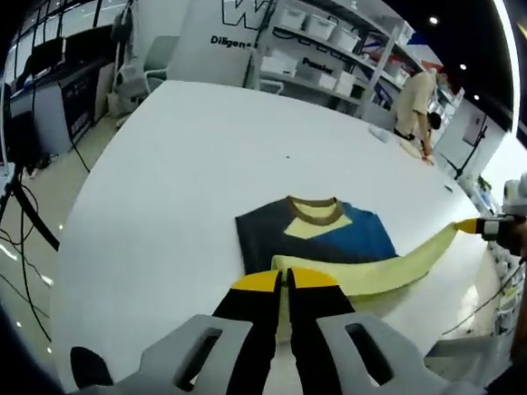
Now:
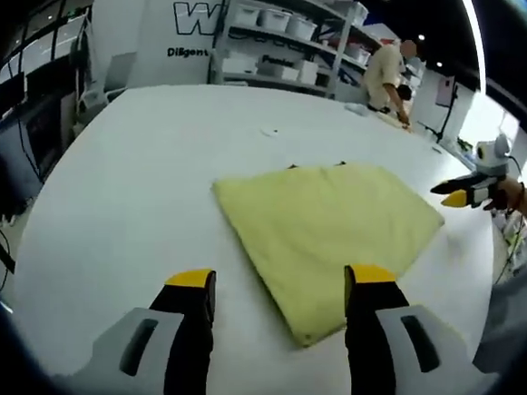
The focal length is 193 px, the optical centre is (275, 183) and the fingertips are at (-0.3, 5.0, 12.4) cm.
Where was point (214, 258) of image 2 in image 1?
[225, 271]
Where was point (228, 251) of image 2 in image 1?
[236, 267]
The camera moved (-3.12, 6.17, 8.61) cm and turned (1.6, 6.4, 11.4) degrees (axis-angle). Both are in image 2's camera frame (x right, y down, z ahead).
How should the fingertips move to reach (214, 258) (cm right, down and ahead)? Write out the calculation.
Same point in image 1: (225, 271)
Lens distortion: too large to triangulate
Depth ≈ 15.8 cm
Right of the camera ≈ -5.5 cm
Down from the camera ≈ 6.7 cm
Offset = (right, down, depth) - fingertips = (-5.5, 6.7, 15.8) - (-0.3, 5.0, 12.4) = (-5.2, 1.7, 3.4) cm
Between the fingers? no
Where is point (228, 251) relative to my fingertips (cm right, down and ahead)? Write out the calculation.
Same point in image 1: (236, 267)
Lens distortion: too large to triangulate
Depth ≈ 16.8 cm
Right of the camera ≈ -4.4 cm
Down from the camera ≈ 6.3 cm
Offset = (right, down, depth) - fingertips = (-4.4, 6.3, 16.8) - (-0.3, 5.0, 12.4) = (-4.1, 1.3, 4.4) cm
Between the fingers? no
